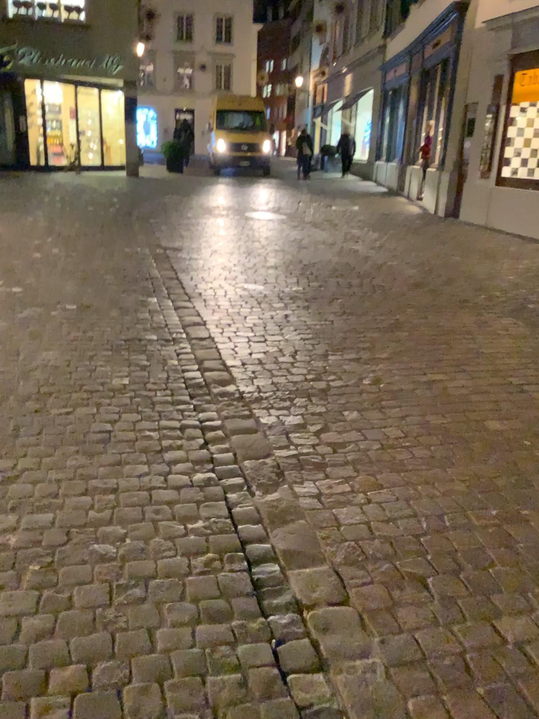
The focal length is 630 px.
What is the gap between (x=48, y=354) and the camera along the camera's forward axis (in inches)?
141

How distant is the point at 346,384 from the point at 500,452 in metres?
0.94

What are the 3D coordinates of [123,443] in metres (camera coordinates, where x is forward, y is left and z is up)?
(2.65, 0.61, -0.35)

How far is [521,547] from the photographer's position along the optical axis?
212 centimetres

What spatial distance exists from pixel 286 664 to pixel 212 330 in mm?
2792

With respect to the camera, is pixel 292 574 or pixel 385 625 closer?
pixel 385 625

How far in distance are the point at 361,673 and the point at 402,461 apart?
1155mm

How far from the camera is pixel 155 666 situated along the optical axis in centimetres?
158

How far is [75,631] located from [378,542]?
99cm

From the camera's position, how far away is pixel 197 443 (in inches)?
107

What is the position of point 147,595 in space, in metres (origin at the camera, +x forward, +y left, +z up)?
(1.81, 0.35, -0.67)

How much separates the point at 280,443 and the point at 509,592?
1.14 meters

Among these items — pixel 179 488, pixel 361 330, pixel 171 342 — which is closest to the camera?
pixel 179 488

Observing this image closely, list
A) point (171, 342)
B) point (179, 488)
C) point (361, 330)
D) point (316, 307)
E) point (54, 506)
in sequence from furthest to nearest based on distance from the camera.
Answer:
1. point (316, 307)
2. point (361, 330)
3. point (171, 342)
4. point (179, 488)
5. point (54, 506)

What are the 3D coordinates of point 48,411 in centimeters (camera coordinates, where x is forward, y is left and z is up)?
(289, 100, -24)

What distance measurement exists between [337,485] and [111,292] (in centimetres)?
303

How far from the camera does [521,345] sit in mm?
4265

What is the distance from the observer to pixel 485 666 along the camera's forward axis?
64.5 inches

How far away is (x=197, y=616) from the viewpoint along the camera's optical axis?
1.75 meters

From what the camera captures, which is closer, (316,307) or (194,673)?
(194,673)

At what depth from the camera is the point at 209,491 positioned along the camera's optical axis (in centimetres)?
237

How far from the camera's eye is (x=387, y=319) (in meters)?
4.67

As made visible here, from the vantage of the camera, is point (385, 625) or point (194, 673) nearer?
point (194, 673)
